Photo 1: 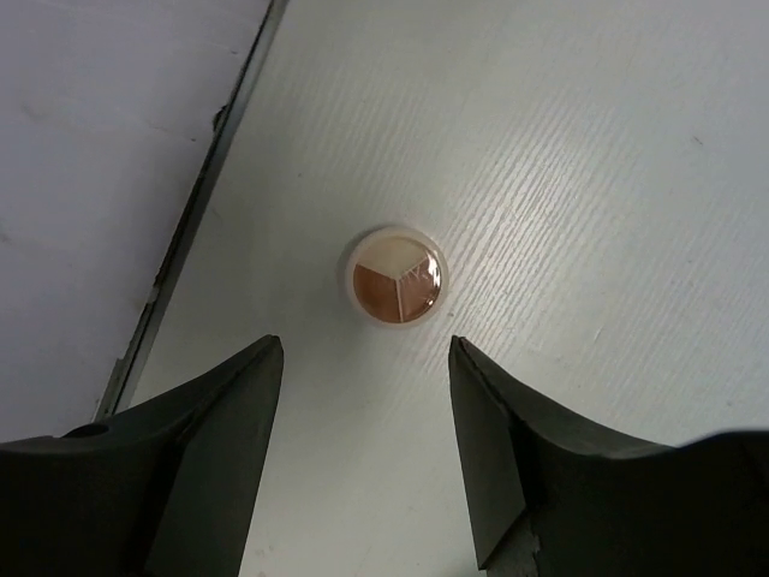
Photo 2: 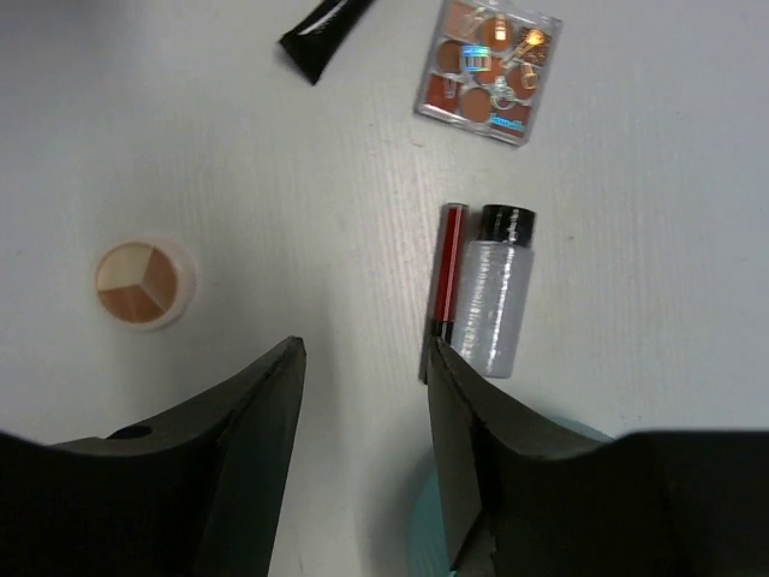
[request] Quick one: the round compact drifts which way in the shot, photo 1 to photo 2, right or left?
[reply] left
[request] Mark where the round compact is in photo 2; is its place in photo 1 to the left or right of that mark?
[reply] right
